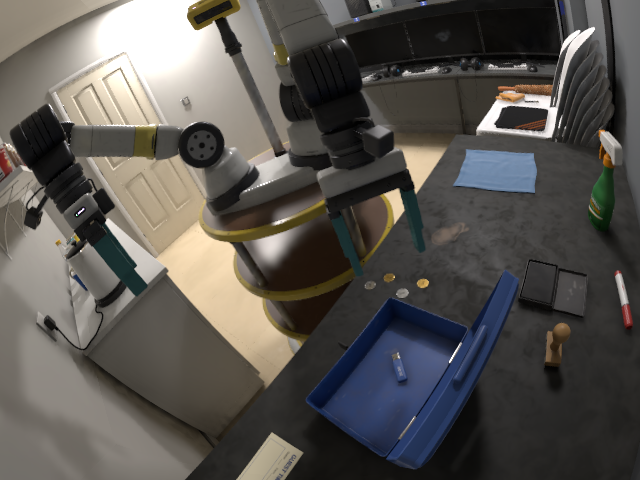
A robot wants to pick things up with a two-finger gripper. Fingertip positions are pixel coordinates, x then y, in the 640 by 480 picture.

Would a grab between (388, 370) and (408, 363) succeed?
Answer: Yes

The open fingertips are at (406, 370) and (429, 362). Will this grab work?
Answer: No

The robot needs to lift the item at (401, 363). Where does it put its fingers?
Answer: [[387, 371], [410, 364]]

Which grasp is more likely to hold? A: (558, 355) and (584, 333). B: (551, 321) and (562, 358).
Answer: B

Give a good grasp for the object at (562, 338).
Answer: [[544, 336], [571, 338]]

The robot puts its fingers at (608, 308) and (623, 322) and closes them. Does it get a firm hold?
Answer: No

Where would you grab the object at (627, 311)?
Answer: [[609, 294], [633, 306]]

